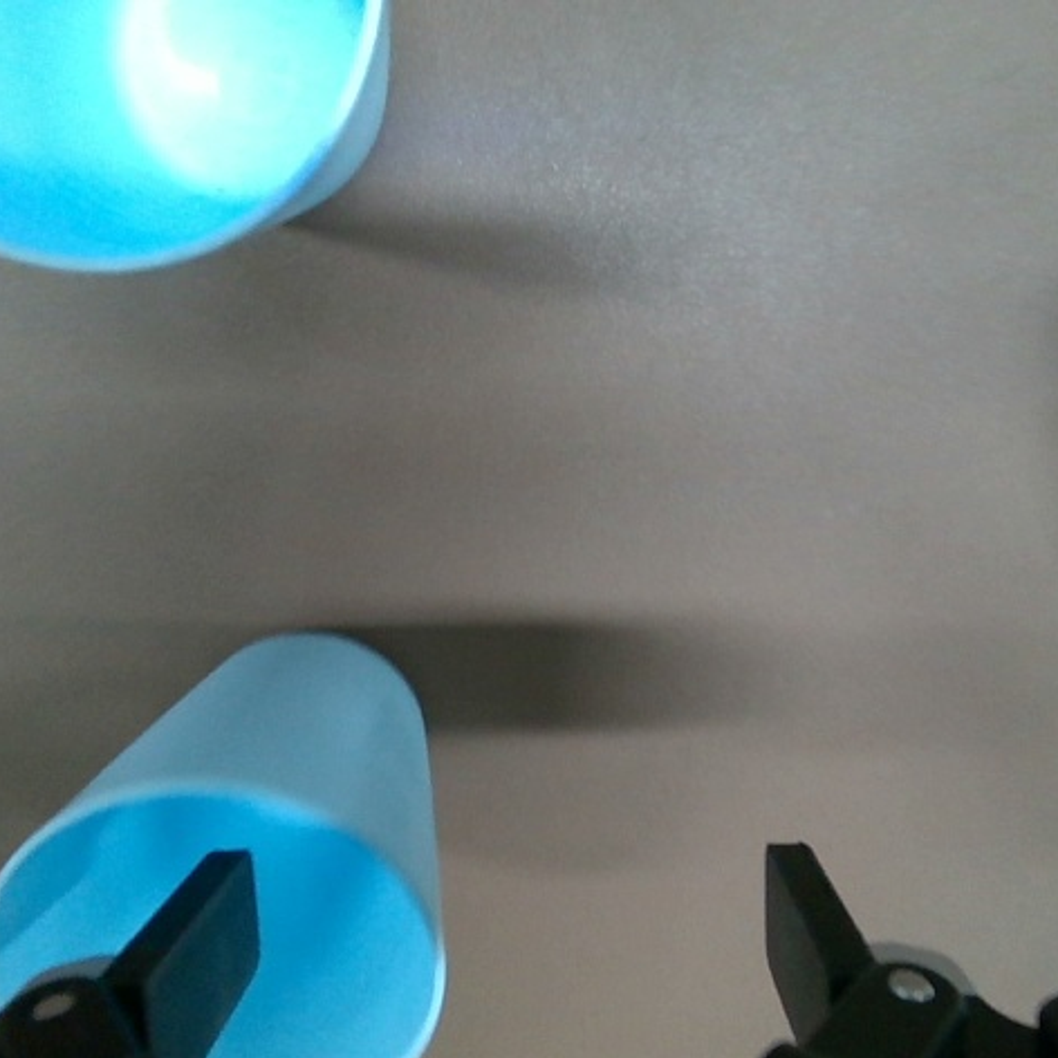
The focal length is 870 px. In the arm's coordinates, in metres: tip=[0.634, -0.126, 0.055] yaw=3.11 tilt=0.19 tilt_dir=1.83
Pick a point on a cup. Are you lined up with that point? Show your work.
Cup: at (288, 760)
Where the gripper would land: (511, 683)
Offset right in the picture ≈ -0.043 m
Offset up in the picture ≈ 0.018 m (measured in the arm's xy plane; from this camera angle, the point appears below the landing spot)
Picture right, in the arm's axes = (cos(yaw), sin(yaw)) = (cos(3.11), sin(3.11)) = (-1.000, 0.032)
Picture up, in the arm's axes = (-sin(yaw), cos(yaw)) = (-0.032, -1.000)
Move = offset right × picture right + offset up × picture up = -0.043 × (-1.000, 0.032) + 0.018 × (-0.032, -1.000) = (0.042, -0.019) m
New position = tip + move = (0.634, -0.126) + (0.042, -0.019) = (0.676, -0.145) m
Distance to move = √(0.042² + (-0.019)²) = 0.046 m
Lined up (within 0.02 m)? 0.046 ≥ 0.02, so no
